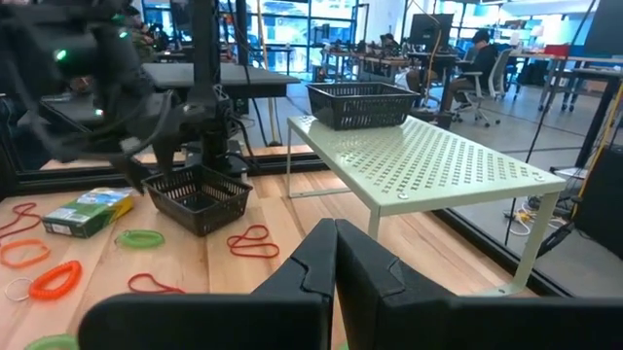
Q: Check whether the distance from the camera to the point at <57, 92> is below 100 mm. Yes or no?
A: no
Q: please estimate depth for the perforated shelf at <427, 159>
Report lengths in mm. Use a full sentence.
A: Along the camera's viewing axis, the perforated shelf at <427, 159> is 375 mm out.
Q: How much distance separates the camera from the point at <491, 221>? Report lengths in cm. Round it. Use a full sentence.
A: The depth of the point at <491, 221> is 221 cm.
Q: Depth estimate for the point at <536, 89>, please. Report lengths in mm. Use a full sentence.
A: Looking through the camera, the point at <536, 89> is about 4791 mm away.
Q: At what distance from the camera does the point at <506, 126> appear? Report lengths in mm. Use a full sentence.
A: The point at <506, 126> is at a depth of 4349 mm.
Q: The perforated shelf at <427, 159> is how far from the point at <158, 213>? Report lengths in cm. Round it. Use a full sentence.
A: The estimated distance from the perforated shelf at <427, 159> to the point at <158, 213> is 43 cm.
